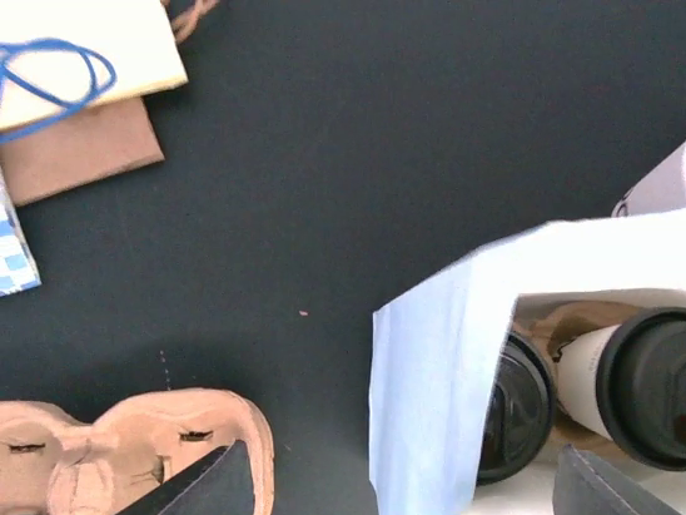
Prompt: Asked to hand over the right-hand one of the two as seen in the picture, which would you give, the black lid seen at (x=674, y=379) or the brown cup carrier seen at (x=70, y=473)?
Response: the black lid

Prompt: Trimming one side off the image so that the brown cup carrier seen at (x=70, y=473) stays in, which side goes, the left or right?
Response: right

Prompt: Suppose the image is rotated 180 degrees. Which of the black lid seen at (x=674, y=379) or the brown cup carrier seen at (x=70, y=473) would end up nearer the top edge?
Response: the brown cup carrier

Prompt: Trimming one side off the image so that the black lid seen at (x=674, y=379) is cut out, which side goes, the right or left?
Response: right

